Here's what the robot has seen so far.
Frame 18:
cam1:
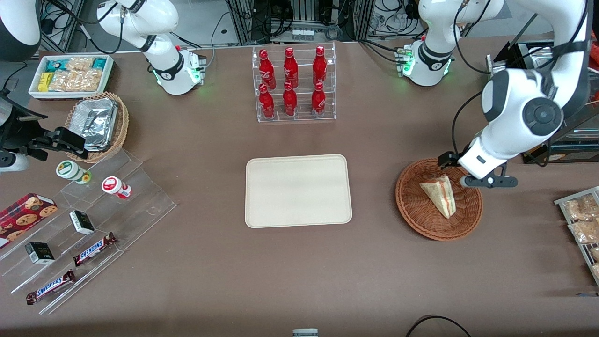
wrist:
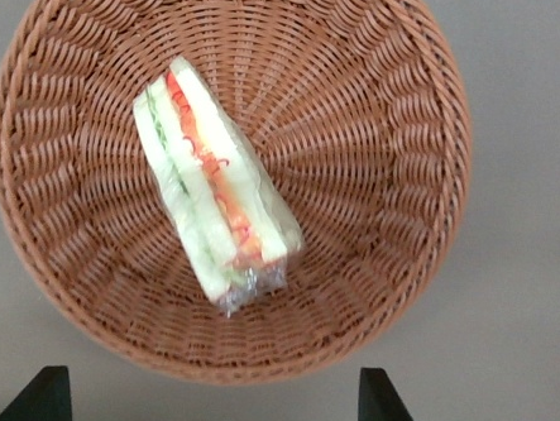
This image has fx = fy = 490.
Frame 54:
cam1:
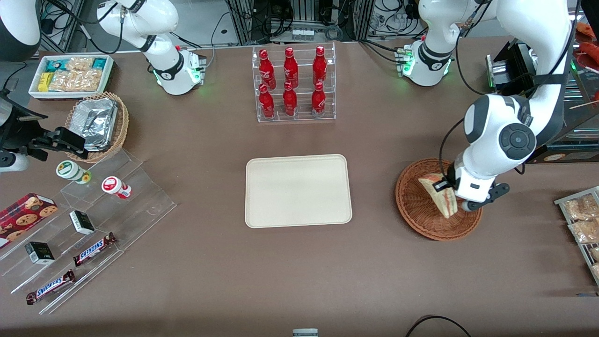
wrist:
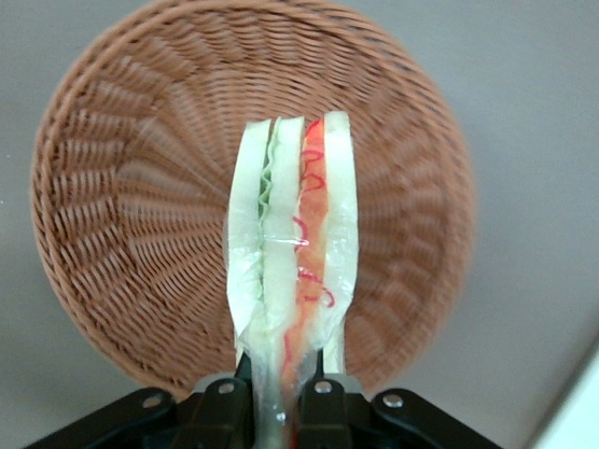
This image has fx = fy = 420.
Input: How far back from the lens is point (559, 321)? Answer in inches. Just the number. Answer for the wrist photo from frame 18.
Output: 15.4
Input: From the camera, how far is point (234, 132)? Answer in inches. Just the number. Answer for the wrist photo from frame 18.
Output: 10.7
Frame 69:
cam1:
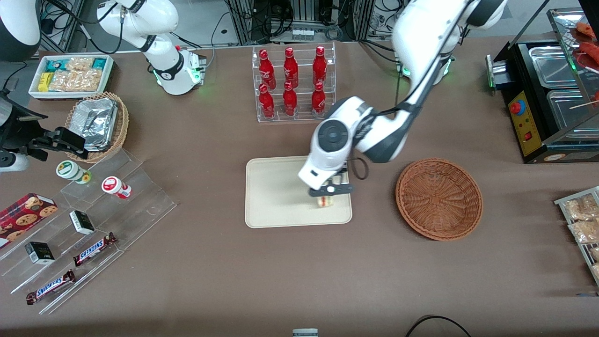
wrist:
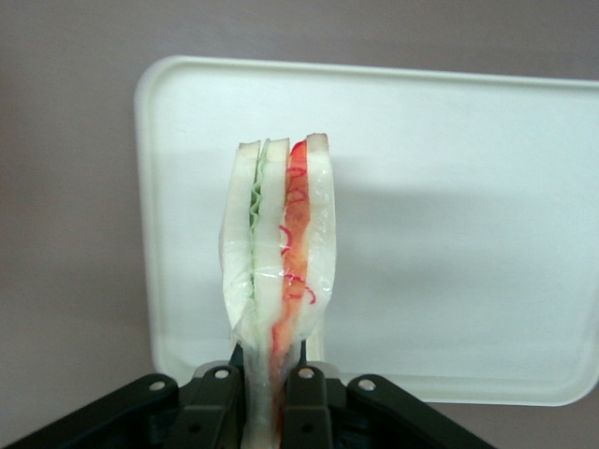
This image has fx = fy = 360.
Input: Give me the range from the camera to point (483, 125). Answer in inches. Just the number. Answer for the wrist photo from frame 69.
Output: 10.1
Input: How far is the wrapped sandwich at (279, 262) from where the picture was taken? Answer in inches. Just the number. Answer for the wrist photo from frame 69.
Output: 5.1
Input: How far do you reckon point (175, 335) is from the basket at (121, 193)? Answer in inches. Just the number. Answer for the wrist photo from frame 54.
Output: 4.6
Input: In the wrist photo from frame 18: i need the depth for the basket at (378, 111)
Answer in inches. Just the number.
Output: 13.1
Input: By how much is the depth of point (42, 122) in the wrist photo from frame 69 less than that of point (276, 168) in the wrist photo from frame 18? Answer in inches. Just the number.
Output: 3.1
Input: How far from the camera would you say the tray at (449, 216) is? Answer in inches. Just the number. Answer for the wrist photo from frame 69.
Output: 10.8
